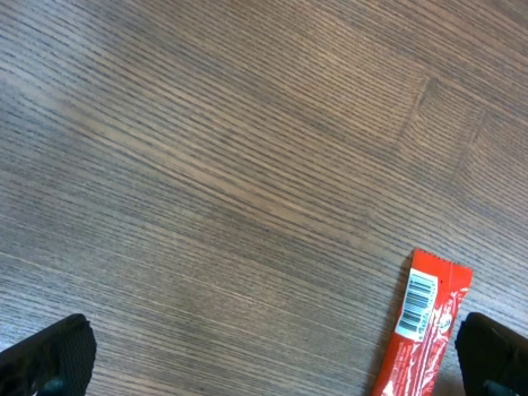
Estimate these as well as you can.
> What is the forward (approach-axis) distance from the jaw tips to the red stick pack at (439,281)?
1. 77 mm
2. 39 mm
1
> What left-right shift would put the TCP in line with the red stick pack?
1. left by 81 mm
2. right by 81 mm
2
